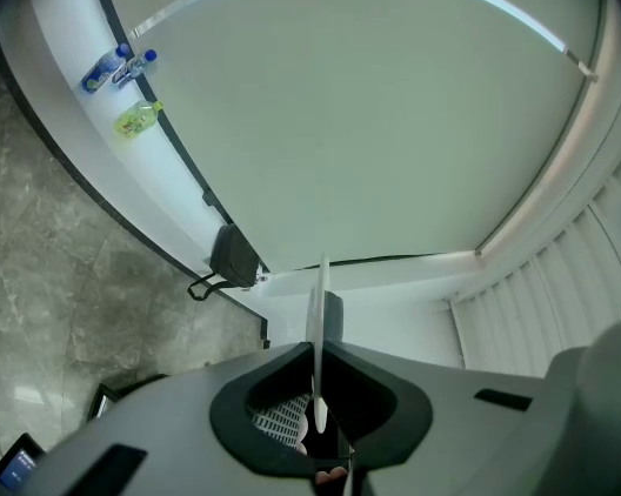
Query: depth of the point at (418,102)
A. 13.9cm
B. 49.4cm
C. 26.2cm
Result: B
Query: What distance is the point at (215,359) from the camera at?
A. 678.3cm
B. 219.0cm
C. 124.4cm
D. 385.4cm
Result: C
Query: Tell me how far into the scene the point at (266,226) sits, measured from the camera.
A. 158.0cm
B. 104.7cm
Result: B
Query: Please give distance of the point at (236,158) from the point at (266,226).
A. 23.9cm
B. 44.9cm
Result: B
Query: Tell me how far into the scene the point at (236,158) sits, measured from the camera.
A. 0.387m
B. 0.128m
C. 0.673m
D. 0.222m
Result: C
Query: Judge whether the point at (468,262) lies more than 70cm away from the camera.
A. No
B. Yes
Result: B
